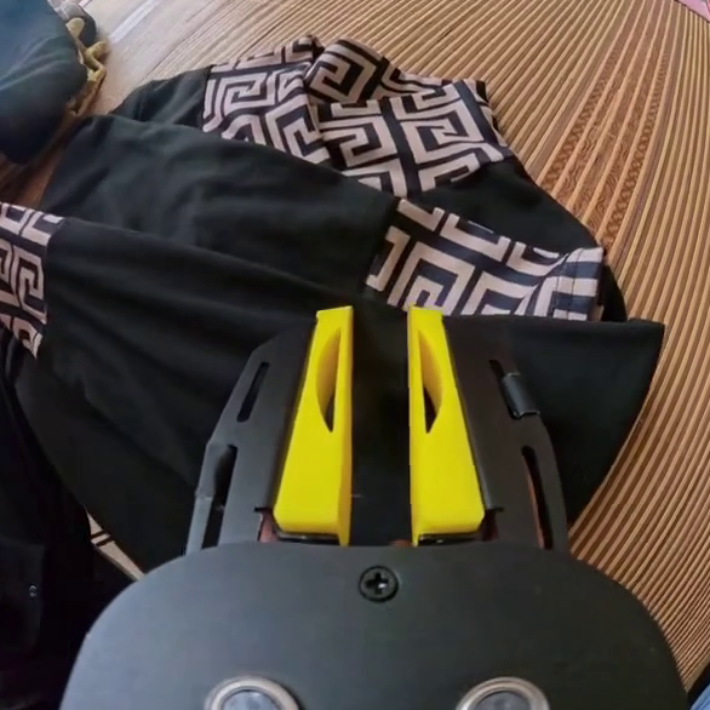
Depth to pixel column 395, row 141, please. Along the camera's viewing axis, pixel column 395, row 141 is 19.2 cm out.
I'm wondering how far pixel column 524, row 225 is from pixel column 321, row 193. The real-world distance between pixel column 321, row 193 and pixel column 524, row 225 is approximately 12.3 cm.
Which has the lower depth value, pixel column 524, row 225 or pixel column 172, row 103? The nearer to the camera, of pixel column 524, row 225 and pixel column 172, row 103, is pixel column 524, row 225.
